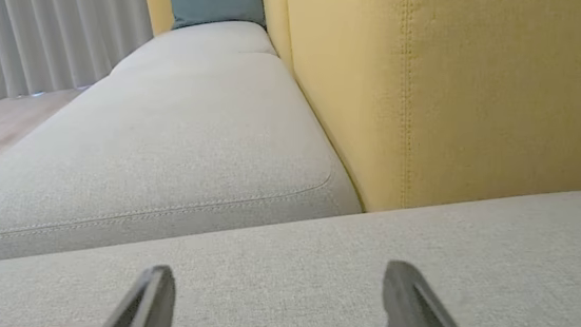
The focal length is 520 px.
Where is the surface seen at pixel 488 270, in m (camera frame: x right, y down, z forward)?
(0.123, 0.066, 0.319)

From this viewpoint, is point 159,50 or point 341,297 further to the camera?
point 159,50

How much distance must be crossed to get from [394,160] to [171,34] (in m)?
2.164

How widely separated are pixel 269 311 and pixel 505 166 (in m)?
0.352

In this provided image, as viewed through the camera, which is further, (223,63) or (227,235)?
(223,63)

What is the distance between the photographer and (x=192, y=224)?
1.923ft

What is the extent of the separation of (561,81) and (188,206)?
404 mm

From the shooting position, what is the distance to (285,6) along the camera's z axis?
161.6cm

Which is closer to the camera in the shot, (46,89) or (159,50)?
(159,50)

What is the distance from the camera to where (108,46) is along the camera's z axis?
365.8 centimetres

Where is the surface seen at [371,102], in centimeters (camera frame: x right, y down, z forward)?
(8.9, -6.5, 59.3)

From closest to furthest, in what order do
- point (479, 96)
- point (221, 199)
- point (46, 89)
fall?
1. point (479, 96)
2. point (221, 199)
3. point (46, 89)

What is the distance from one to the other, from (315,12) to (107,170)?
0.512 m

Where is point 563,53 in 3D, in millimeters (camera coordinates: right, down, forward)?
(255, -102, 512)

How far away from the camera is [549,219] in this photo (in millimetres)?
391

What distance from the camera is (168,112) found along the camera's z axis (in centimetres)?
87.2

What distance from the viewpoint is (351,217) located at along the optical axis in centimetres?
43.8

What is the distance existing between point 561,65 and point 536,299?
307 millimetres

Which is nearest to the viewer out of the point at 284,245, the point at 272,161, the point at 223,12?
the point at 284,245

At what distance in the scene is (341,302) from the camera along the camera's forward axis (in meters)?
0.296

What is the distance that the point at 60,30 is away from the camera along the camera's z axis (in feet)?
11.775

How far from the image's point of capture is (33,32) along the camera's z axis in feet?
11.723

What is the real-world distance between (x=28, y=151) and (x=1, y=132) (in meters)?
2.148
